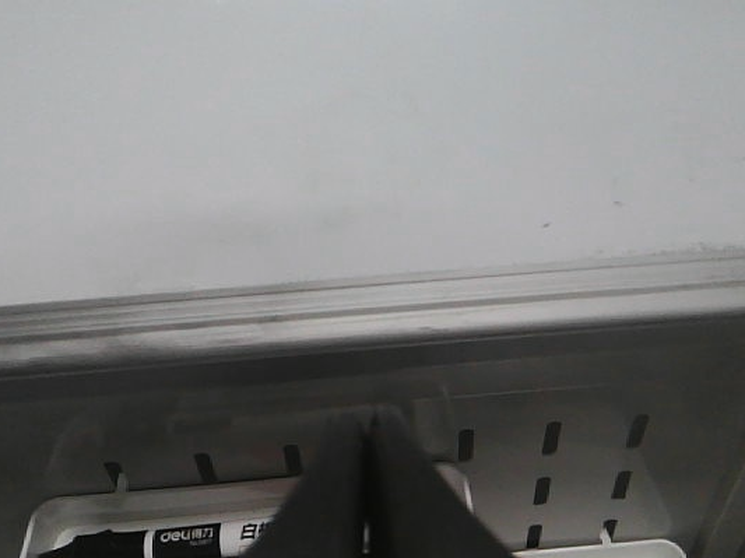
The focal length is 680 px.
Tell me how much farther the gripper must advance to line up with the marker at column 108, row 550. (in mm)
144 mm

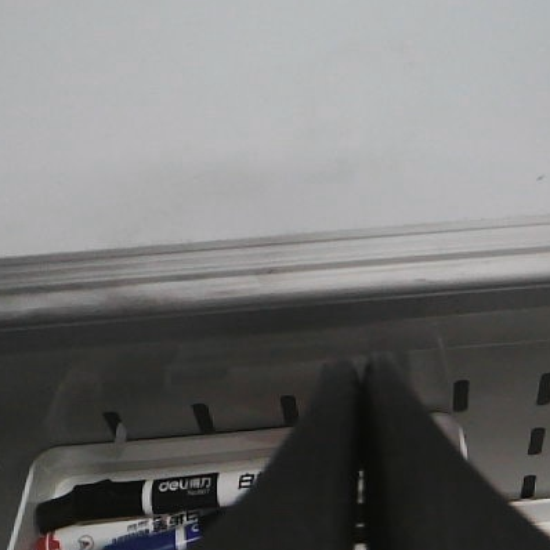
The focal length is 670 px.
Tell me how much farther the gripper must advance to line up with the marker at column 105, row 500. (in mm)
143 mm

